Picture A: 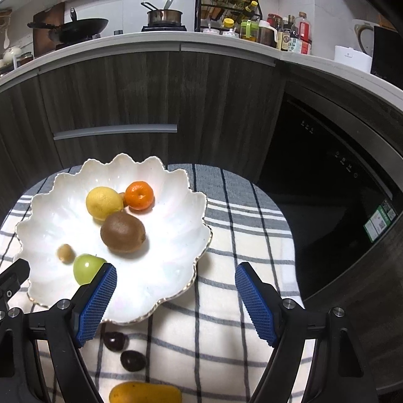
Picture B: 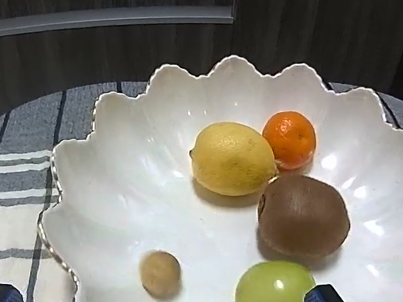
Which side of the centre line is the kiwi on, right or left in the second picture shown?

right

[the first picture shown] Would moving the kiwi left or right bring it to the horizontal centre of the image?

right

